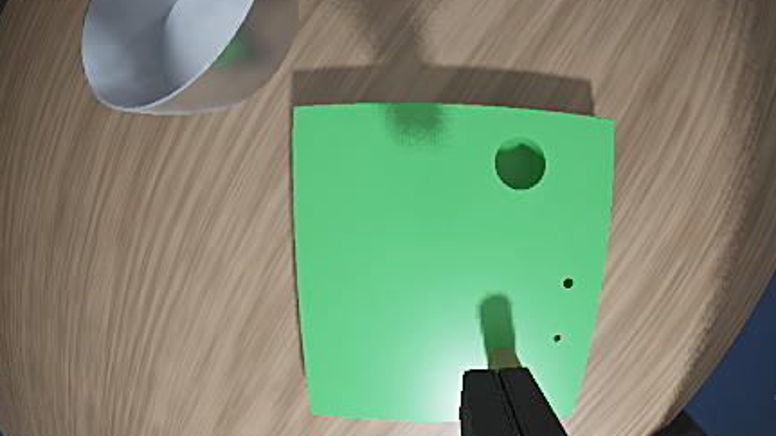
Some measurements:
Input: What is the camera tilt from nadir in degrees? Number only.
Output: 9
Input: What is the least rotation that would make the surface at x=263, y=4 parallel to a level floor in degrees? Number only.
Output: 89
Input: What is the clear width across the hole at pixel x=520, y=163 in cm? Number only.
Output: 2.7
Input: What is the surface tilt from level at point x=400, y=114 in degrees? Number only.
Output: 0
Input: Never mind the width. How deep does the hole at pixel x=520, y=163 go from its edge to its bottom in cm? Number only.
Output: 2.0
